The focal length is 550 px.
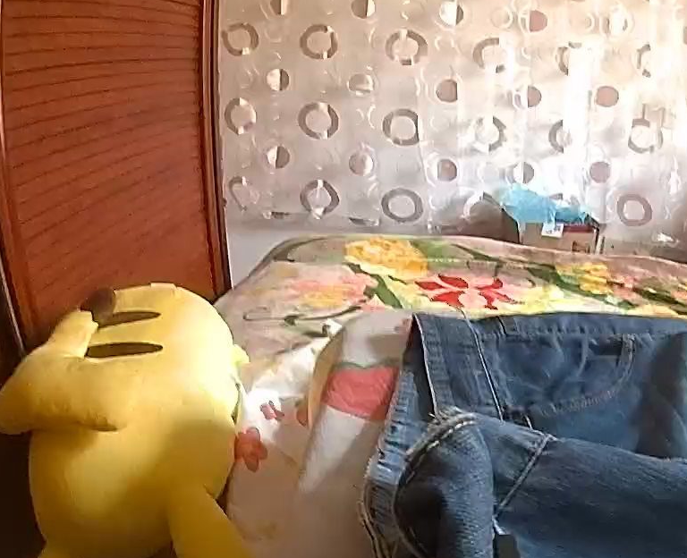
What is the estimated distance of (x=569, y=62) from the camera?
1.902 m

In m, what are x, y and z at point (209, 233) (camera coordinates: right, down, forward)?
(-0.319, -0.117, 1.301)

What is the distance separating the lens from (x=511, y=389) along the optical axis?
0.368 m

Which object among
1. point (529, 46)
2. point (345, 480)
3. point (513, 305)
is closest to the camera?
point (345, 480)

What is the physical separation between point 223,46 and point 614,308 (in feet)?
5.751

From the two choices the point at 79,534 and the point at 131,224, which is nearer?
the point at 79,534

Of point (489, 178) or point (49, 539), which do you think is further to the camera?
point (489, 178)

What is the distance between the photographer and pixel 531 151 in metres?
2.057

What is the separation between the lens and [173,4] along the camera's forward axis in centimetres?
98.9

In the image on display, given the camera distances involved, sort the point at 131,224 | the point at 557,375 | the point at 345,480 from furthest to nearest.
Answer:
the point at 131,224, the point at 557,375, the point at 345,480

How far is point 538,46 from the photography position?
190.5cm

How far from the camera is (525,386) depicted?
370 millimetres

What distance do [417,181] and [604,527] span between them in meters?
2.019

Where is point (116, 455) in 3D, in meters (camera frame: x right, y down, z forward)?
(-0.203, 0.139, 0.437)

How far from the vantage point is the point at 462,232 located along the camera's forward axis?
218.8cm

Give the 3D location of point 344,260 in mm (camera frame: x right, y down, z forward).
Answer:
(2, -45, 1365)

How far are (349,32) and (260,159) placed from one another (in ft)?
1.999

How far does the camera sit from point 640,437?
298 mm

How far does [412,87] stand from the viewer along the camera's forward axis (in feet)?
6.675

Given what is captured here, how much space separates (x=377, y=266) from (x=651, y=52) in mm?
1462

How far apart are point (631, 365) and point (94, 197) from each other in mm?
782

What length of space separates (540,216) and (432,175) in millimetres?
452

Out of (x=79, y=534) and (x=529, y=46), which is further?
(x=529, y=46)
